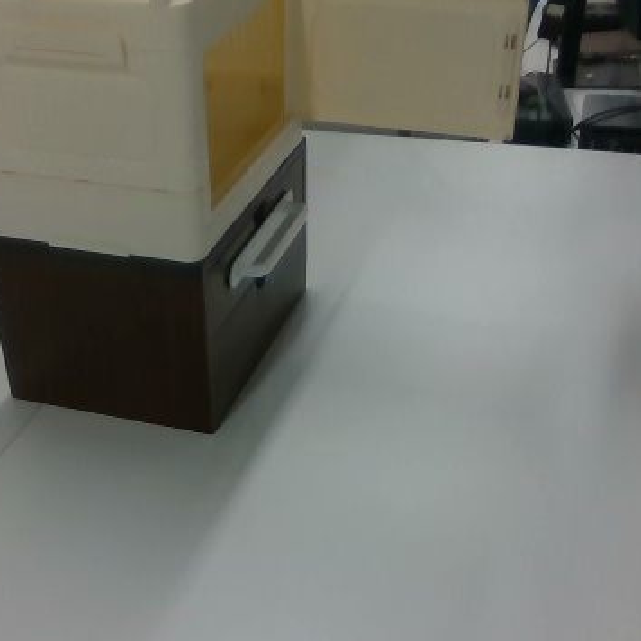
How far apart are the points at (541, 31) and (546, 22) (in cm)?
1.0
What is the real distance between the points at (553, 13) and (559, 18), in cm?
1.0
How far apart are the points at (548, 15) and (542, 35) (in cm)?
2.3
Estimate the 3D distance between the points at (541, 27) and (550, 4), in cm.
2.7
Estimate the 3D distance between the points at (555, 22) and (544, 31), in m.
0.013
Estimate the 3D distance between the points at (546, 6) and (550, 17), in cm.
1.3
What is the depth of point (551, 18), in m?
1.128
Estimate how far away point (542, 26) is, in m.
1.135
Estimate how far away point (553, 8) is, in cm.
112.2
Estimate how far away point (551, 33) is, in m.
1.135
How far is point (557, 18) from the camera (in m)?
1.126
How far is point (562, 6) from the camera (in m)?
1.121
